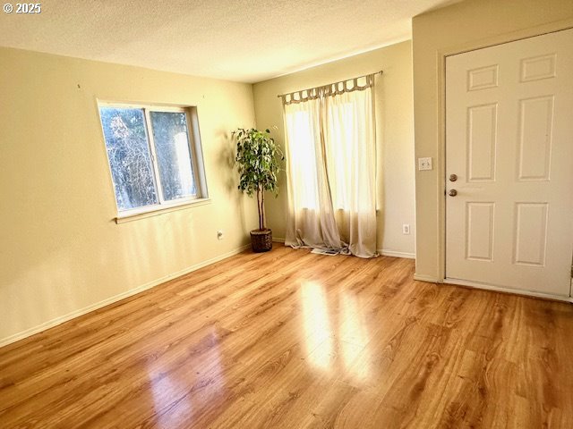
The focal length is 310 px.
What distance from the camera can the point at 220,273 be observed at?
377 centimetres

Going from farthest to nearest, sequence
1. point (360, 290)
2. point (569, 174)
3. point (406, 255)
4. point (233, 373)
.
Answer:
point (406, 255), point (360, 290), point (569, 174), point (233, 373)

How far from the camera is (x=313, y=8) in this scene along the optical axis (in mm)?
2346

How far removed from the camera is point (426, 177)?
2.87 m

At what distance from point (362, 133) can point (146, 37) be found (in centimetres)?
240

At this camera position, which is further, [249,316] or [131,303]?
[131,303]

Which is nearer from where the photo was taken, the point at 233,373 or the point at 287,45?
the point at 233,373

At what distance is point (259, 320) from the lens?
8.49ft

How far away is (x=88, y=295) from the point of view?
3.03 metres

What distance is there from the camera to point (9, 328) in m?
2.58

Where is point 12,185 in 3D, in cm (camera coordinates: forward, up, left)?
(255, 24, 224)

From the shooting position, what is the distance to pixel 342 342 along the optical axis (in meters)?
2.17

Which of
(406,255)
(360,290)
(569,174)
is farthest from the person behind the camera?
(406,255)

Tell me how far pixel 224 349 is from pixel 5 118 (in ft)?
8.25

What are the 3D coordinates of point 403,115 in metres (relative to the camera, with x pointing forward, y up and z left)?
(3.50, 1.11, -1.31)

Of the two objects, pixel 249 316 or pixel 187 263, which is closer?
pixel 249 316

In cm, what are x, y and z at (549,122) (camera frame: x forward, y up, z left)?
(233, 68, -196)

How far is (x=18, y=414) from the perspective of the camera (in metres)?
1.79

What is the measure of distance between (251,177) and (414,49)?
94.3 inches

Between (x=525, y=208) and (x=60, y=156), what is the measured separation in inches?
157

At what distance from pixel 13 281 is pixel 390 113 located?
13.0 feet

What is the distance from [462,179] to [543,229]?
0.70 meters

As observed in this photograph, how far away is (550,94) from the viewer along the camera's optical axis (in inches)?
90.5
